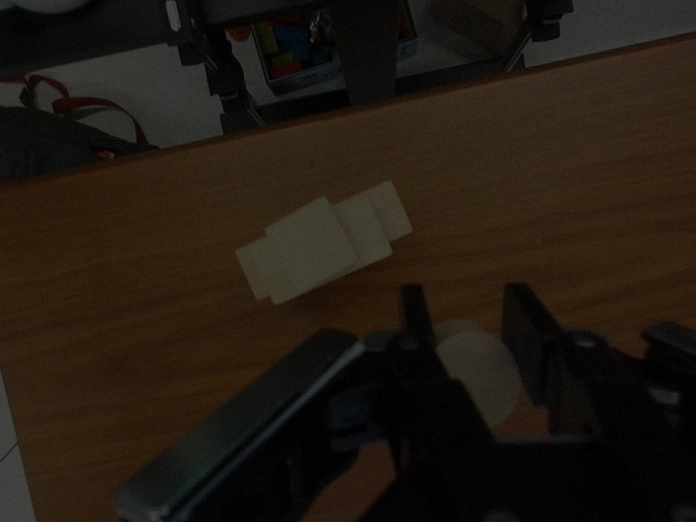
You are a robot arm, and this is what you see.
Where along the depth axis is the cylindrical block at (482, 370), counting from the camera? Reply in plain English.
Estimated at 15.3 cm.
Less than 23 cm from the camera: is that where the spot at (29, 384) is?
nope
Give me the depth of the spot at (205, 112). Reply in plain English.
Roughly 112.3 cm from the viewpoint.
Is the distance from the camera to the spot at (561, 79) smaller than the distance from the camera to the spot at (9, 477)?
yep
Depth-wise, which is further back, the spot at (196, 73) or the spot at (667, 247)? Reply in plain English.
Probably the spot at (196, 73).
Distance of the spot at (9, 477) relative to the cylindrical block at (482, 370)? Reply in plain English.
Close to 133.6 cm.
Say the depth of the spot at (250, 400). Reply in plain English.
It's about 10.5 cm away.
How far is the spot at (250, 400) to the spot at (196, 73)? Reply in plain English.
It's about 113.5 cm.
